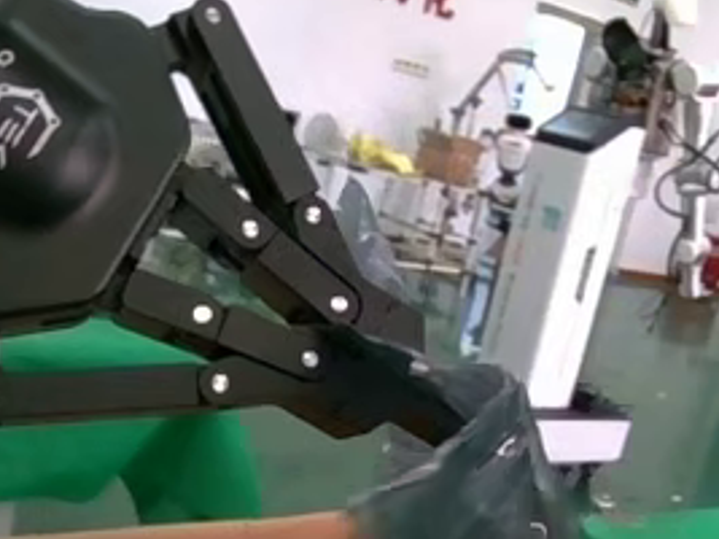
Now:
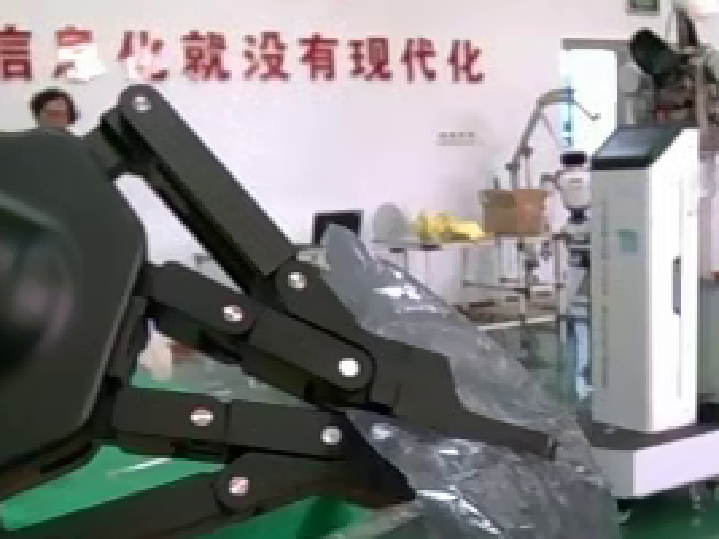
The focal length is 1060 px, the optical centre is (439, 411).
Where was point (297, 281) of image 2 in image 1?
[313, 215]
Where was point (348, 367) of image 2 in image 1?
[339, 304]
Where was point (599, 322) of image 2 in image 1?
[502, 288]
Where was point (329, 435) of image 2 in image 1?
[309, 358]
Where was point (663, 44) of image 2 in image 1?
[635, 38]
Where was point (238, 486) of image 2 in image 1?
[219, 383]
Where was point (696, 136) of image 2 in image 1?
[641, 136]
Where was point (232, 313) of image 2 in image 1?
[250, 229]
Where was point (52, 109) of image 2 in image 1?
out of view
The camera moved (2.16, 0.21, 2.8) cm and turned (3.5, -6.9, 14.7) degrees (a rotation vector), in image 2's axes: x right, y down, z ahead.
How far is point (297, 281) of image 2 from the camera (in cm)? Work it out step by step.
Same point in image 1: (313, 215)
Lens distortion: small
Without the rotation = (313, 215) rotated by (-3.5, 6.9, -14.7) degrees = (404, 304)
Parallax in x = 404 − 297 = 107 px
Pixels from centre = 404 − 439 = -35 px
Depth = (focal length × move right − pixels from centre × move ahead) ÷ parallax = (1060 × 2.16 − (-35) × 2.8) ÷ 107 = (2289.6 − (-98)) ÷ 107 = 2387.6 ÷ 107 = 22.3 cm
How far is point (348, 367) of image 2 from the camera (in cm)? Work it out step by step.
Same point in image 1: (339, 304)
Lens distortion: small
Without the rotation = (339, 304) rotated by (-3.5, 6.9, -14.7) degrees = (450, 381)
Parallax in x = 450 − 348 = 102 px
Pixels from centre = 450 − 439 = 11 px
Depth = (focal length × move right − pixels from centre × move ahead) ÷ parallax = (1060 × 2.16 − 11 × 2.8) ÷ 102 = (2289.6 − 30.8) ÷ 102 = 2258.8 ÷ 102 = 22.1 cm
